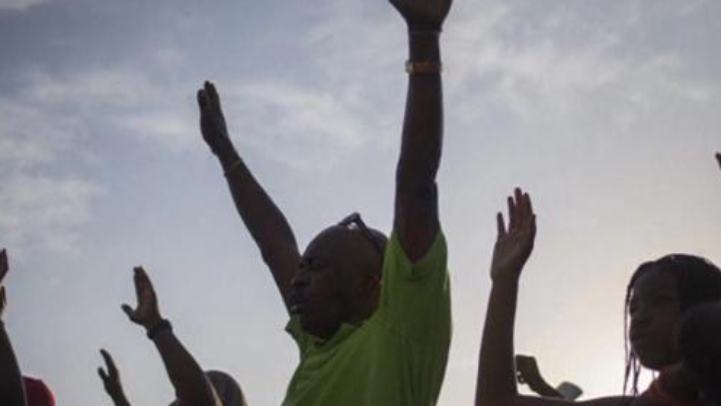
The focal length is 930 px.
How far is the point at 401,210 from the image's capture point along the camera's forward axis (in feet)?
10.5

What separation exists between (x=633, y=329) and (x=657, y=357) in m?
0.15

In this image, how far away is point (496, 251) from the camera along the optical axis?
14.6 feet

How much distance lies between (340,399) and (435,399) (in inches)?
13.9

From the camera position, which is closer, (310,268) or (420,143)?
(420,143)

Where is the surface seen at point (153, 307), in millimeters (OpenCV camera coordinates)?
(-1247, 630, 5629)

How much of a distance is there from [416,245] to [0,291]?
424 centimetres

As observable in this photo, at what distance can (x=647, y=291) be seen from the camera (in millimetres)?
3717

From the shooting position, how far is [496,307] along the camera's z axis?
14.1 ft

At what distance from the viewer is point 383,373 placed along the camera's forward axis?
10.5ft

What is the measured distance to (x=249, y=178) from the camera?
5.09m

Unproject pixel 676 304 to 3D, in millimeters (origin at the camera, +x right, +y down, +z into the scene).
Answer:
(1251, 403, 3629)

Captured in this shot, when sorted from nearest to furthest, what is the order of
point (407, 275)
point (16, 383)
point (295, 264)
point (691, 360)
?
point (691, 360) → point (407, 275) → point (295, 264) → point (16, 383)

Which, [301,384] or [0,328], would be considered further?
[0,328]

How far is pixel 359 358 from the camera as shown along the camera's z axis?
3347 millimetres

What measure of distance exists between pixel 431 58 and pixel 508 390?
1.75m

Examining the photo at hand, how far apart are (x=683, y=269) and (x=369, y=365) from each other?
4.44 ft

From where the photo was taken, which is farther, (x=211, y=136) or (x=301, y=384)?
(x=211, y=136)

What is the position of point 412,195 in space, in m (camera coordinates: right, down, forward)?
(0.18, -0.03, 3.19)

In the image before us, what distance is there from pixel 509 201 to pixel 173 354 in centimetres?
218

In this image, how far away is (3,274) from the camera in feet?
21.4

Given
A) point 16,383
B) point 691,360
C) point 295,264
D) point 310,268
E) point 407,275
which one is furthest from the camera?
point 16,383

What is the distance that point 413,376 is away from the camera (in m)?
3.28
